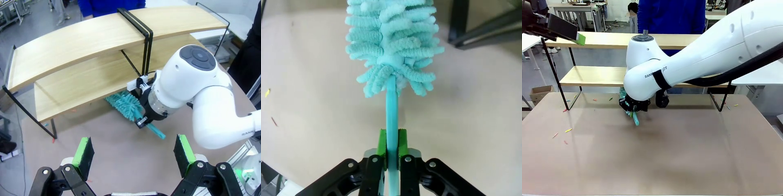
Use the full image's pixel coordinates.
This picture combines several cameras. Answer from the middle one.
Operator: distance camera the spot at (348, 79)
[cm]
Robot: The camera is 21.1 centimeters from the spot at (348, 79).
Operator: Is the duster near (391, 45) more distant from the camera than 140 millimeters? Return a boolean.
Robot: false
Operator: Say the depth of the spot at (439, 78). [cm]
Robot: 19.0 centimeters.
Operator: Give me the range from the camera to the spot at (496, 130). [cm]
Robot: Somewhere near 19.5 centimeters.
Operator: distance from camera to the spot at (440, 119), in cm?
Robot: Depth: 20.6 centimeters.
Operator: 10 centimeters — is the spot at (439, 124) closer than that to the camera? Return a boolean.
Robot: false
